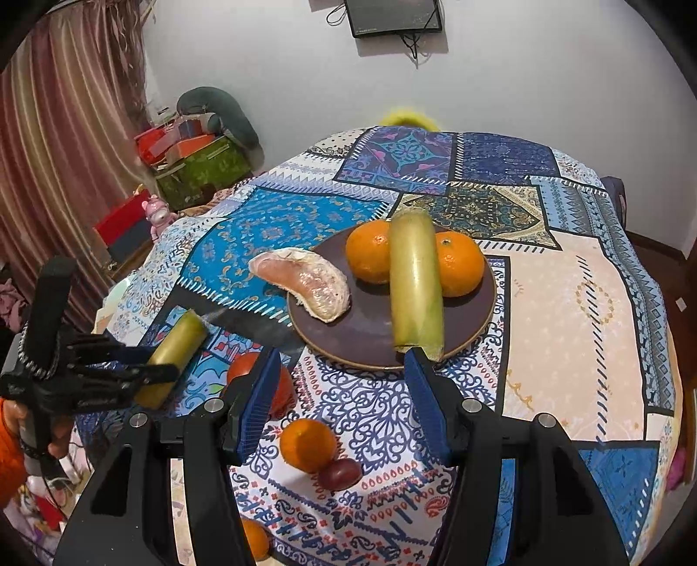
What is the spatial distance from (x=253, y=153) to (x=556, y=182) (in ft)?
5.38

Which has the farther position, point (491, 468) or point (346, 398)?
point (346, 398)

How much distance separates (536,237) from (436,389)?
0.31 m

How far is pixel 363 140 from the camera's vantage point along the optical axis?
509 mm

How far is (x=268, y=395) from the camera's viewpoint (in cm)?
9.6

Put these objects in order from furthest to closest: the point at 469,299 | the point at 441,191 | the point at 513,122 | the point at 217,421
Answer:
the point at 513,122
the point at 441,191
the point at 469,299
the point at 217,421

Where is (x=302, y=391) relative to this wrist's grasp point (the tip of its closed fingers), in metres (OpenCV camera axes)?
(-0.031, 0.045, 0.073)

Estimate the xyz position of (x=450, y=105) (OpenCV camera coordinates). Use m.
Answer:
(0.509, -0.847, 0.959)

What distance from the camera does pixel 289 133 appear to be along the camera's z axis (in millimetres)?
1338

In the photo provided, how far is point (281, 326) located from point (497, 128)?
131.5cm

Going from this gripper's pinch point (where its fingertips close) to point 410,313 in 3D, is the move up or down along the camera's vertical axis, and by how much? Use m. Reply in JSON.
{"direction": "up", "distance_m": 0.020}

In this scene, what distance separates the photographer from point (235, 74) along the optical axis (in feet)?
3.64

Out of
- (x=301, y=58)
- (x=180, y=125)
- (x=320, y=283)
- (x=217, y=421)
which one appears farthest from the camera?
(x=180, y=125)

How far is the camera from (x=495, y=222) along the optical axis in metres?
0.33

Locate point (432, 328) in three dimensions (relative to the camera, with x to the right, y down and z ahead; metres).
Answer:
(0.061, 0.027, 0.169)

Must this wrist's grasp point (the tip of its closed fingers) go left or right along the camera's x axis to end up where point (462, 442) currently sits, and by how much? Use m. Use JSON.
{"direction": "right", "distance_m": 0.034}

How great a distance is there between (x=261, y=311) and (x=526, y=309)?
260 millimetres

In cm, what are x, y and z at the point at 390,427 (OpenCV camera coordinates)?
(3.5, 9.6, 16.7)

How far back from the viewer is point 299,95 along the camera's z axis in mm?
1154

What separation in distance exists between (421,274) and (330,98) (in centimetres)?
135.2

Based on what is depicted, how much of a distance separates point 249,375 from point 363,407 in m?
0.12

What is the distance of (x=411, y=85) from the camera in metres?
0.95

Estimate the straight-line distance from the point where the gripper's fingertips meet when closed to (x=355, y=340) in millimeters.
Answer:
89

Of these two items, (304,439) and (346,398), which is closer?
(304,439)

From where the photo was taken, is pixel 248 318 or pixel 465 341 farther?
pixel 248 318

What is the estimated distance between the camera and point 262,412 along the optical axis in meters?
0.09

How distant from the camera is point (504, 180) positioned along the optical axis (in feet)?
1.26
